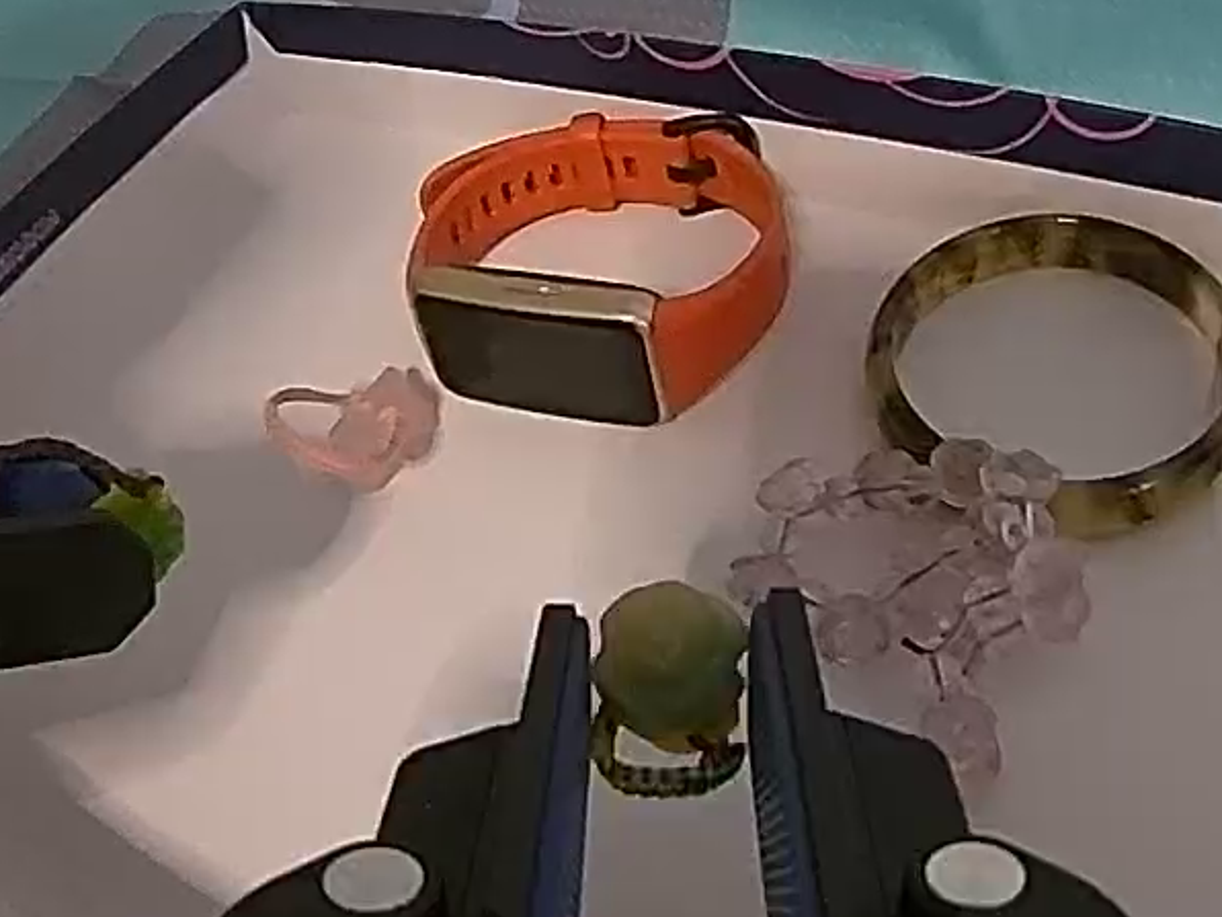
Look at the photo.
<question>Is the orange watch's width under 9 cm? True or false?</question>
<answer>True.</answer>
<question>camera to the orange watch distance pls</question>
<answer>Around 19.6 cm.</answer>
